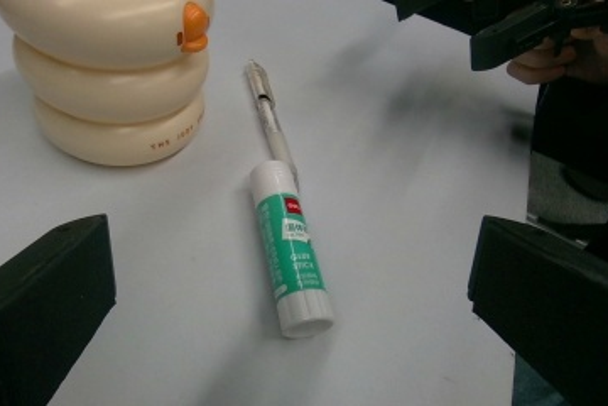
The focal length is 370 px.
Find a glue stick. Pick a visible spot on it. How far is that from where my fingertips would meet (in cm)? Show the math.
Where the fingertips would meet: pixel (289, 227), depth ≈ 11.4 cm
Glue stick: pixel (296, 279), depth ≈ 17.3 cm
Forward = object depth − fingertip depth = 17.3 − 11.4 = 5.9 cm
Right of the fingertips ≈ 0.8 cm
Down from the fingertips ≈ 2.9 cm
Straight-line distance = √(forward² + right² + down²) = √(5.9² + 0.8² + 2.9²) = 6.6 cm
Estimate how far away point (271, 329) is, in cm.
18.3
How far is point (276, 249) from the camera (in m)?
0.19
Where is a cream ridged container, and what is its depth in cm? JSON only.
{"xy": [112, 54], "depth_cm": 16.4}
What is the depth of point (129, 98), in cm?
18.3
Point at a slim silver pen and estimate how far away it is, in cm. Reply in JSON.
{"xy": [257, 75], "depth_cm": 30.0}
